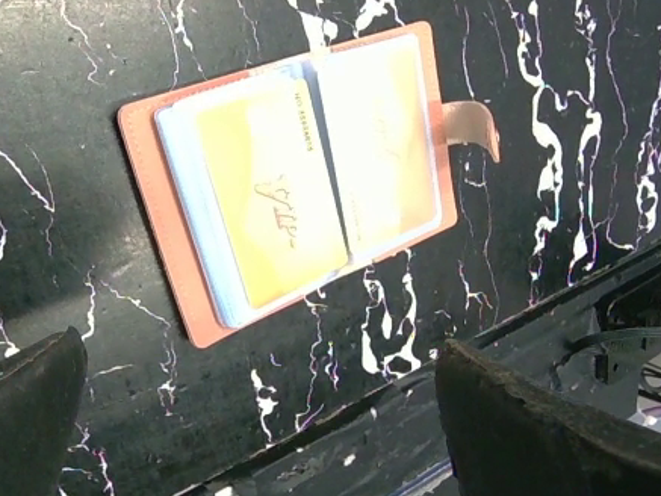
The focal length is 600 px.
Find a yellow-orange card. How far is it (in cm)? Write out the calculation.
Location: (260, 136)
Opposite edges: (247, 91), (301, 290)
Size in the image = sqrt((301 - 247)**2 + (290 - 91)**2) = 206 px
True size ~ 8.8 cm
Depth = focal length * true size / size in the image = 600 * 8.8 / 206 = 25.6 cm
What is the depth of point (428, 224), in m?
0.301
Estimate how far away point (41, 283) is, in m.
0.224
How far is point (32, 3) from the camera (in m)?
0.202
